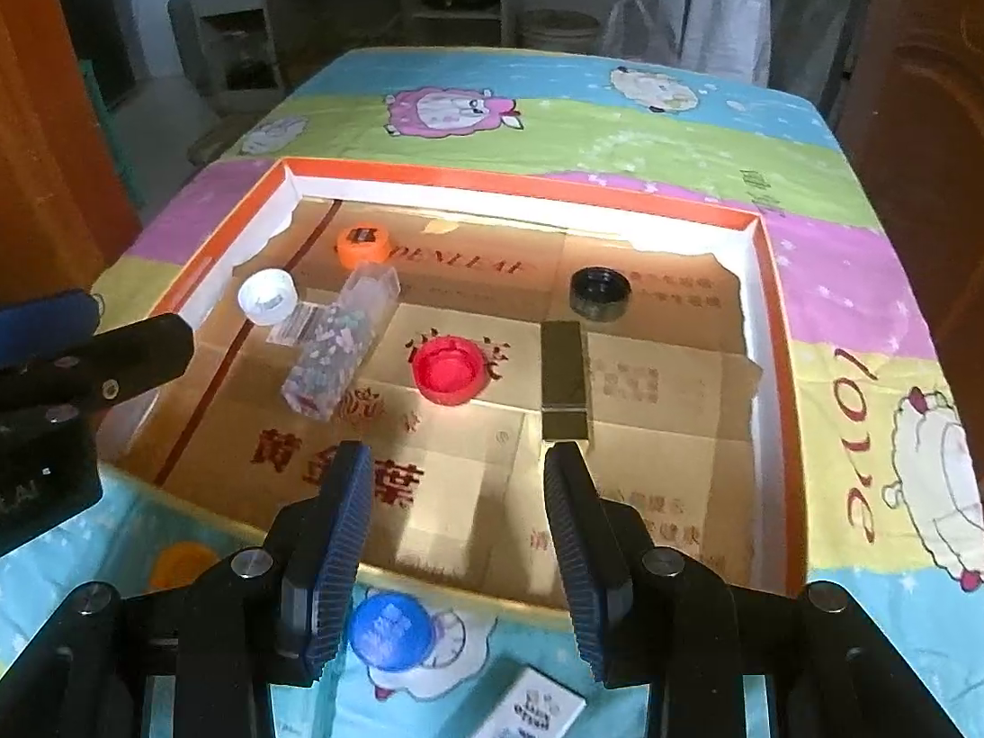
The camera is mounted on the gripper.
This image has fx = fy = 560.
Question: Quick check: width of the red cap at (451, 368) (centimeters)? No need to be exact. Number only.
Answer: 3

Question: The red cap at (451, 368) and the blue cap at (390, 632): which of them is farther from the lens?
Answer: red cap

